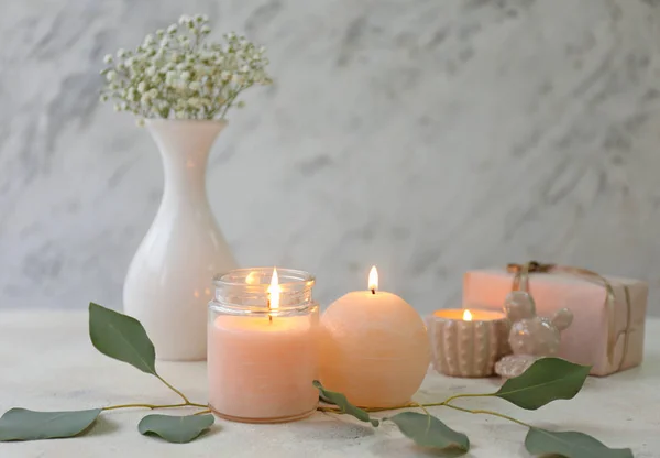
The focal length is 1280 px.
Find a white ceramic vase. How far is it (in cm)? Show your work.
Pixel: (178, 246)
Endpoints: (169, 358), (189, 120)
Size in the image = sqrt((189 - 169)^2 + (358 - 120)^2) = 239 px
Real size ≈ 19.5 cm
Depth = focal length * real size / size in the image = 1280 * 19.5 / 239 = 104.4 cm
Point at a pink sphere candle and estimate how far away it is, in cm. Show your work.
Pixel: (373, 348)
Endpoints: (372, 268), (388, 406)
Size in the image = sqrt((388 - 372)^2 + (406 - 268)^2) = 139 px
Real size ≈ 9.7 cm
Depth = focal length * real size / size in the image = 1280 * 9.7 / 139 = 89.3 cm
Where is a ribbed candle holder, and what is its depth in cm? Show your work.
Pixel: (468, 341)
Endpoints: (431, 344), (506, 339)
Size in the image = sqrt((506 - 431)^2 + (344 - 339)^2) = 75 px
Real size ≈ 5.9 cm
Depth = focal length * real size / size in the image = 1280 * 5.9 / 75 = 100.7 cm
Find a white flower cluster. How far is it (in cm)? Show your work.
Pixel: (183, 74)
Endpoints: (106, 85), (266, 63)
Size in the image = sqrt((266 - 106)^2 + (85 - 63)^2) = 162 px
Real size ≈ 13.2 cm
Depth = focal length * real size / size in the image = 1280 * 13.2 / 162 = 104.3 cm
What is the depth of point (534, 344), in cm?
98.7
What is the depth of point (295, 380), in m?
0.867
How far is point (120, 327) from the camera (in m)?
0.884
